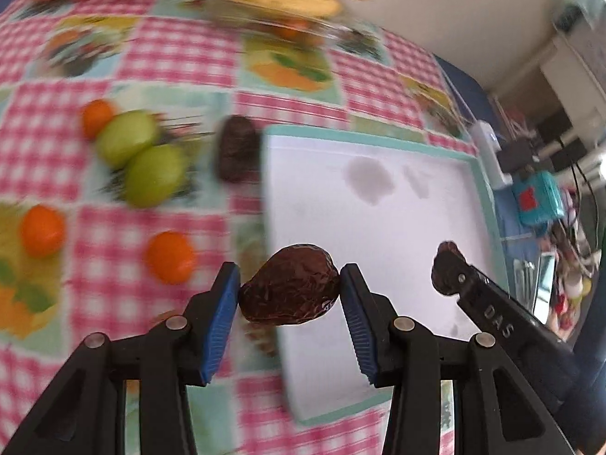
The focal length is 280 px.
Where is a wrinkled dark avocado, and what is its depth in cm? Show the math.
Location: (289, 285)
Edges: (241, 312), (334, 265)
Span in the image = √((334 − 241)² + (312 − 265)²) = 104 px
Actual span ≈ 4.3 cm
Distance = focal length × actual span / span in the image = 280 × 4.3 / 104 = 11.6 cm
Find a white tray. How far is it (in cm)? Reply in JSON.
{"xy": [374, 212], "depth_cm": 25.9}
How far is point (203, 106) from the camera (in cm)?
24.1
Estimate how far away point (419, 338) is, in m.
0.066
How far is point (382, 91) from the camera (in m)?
0.335
